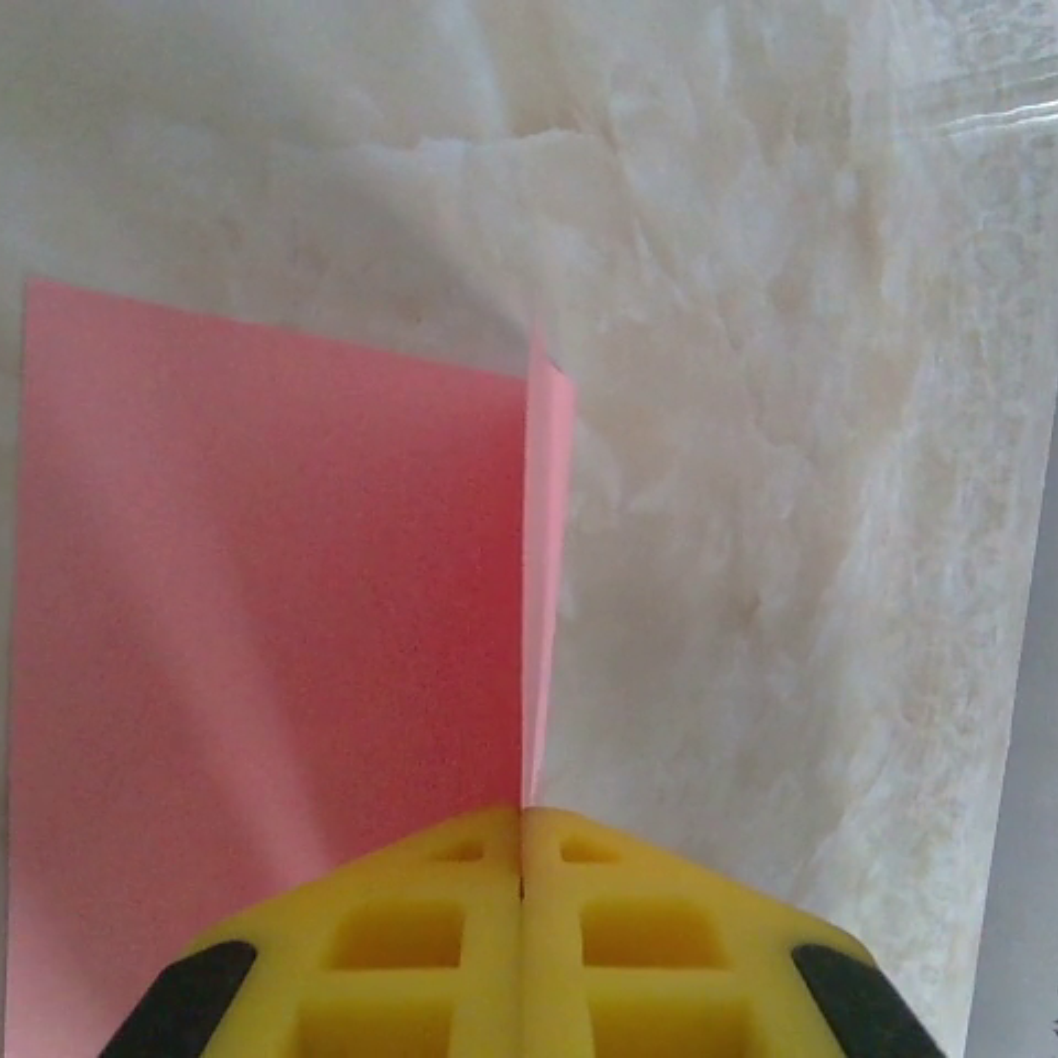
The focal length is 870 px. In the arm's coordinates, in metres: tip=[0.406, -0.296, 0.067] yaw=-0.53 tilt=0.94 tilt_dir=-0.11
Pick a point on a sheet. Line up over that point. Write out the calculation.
Sheet: at (265, 664)
Where the gripper would land: (265, 752)
Gap right in the image ≈ 0.000 m
Gap up in the image ≈ 0.013 m
Image right, in the arm's axes = (cos(yaw), sin(yaw)) = (cos(-0.53), sin(-0.53)) = (0.863, -0.506)
Image up, in the arm's axes = (-sin(yaw), cos(yaw)) = (0.506, 0.863)
Move = gap right × image right + gap up × image up = 0.000 × (0.863, -0.506) + 0.013 × (0.506, 0.863) = (0.007, 0.011) m
New position = tip + move = (0.406, -0.296) + (0.007, 0.011) = (0.413, -0.285) m
Distance to move = √(0.007² + 0.011²) = 0.013 m
Already lined up (within 0.02 m)? 0.013 < 0.02, so yes
